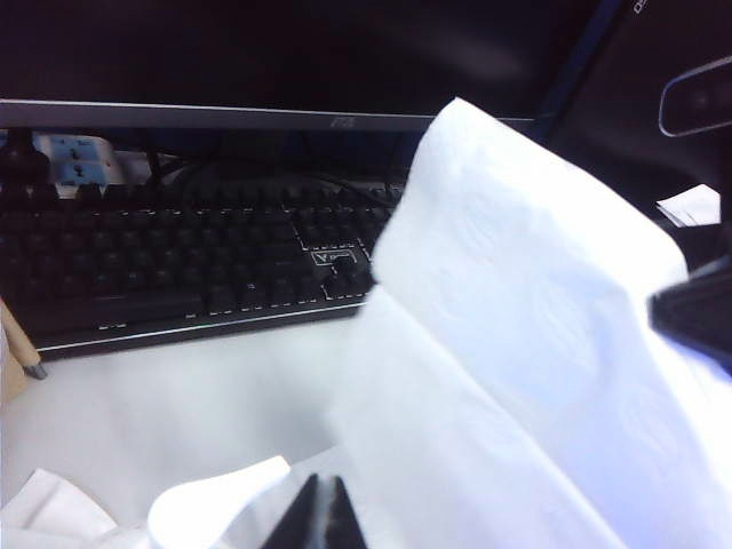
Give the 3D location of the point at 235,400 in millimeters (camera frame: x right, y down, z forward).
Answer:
(-98, 87, 361)

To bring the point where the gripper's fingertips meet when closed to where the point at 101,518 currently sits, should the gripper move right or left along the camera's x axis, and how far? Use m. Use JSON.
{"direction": "left", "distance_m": 0.136}

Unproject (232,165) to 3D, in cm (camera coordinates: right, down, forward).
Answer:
(-14.1, -10.9, 51.2)

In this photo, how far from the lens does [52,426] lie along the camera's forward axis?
305 mm

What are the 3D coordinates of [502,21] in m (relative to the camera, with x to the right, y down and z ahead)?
(0.116, -0.234, 0.479)

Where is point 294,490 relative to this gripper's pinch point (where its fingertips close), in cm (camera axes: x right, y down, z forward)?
(-4.2, 9.7, 23.4)

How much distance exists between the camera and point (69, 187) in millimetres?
410

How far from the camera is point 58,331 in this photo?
1.069 ft

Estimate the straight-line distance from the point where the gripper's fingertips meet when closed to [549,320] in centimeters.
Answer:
11.3

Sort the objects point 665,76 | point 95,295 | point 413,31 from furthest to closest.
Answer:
1. point 665,76
2. point 413,31
3. point 95,295

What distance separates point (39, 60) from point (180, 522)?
0.256 meters

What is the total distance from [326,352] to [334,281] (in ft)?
0.194

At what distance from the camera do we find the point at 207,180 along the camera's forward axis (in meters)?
0.506

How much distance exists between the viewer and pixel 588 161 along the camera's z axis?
654 millimetres

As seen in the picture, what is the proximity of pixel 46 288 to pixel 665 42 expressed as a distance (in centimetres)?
63.0

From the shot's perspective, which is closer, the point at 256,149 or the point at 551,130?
the point at 256,149

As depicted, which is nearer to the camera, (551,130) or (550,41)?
(550,41)

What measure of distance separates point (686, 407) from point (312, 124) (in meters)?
0.333

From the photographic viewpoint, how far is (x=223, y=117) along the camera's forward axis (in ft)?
1.174

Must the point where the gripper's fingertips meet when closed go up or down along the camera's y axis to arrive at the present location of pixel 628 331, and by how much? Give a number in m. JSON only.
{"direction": "up", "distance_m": 0.021}

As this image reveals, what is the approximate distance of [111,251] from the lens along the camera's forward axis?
369mm

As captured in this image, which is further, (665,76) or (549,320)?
(665,76)

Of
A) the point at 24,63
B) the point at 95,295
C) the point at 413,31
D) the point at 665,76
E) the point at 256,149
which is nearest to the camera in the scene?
the point at 24,63

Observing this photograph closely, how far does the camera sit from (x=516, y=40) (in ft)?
1.668

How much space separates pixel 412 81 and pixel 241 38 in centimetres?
17.0

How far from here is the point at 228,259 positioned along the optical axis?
0.404 metres

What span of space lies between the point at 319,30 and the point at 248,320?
21.5 cm
